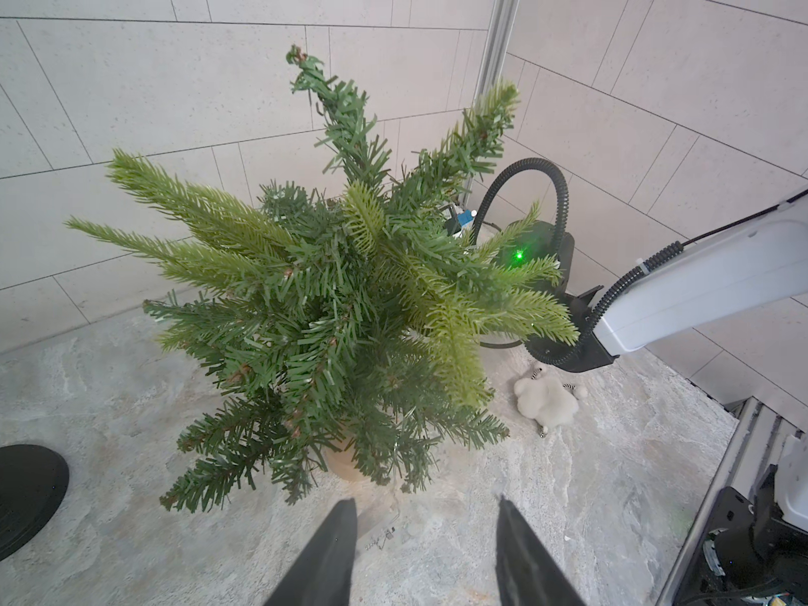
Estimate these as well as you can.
| the fluffy white toy at (545, 398) left or right of hand | Right |
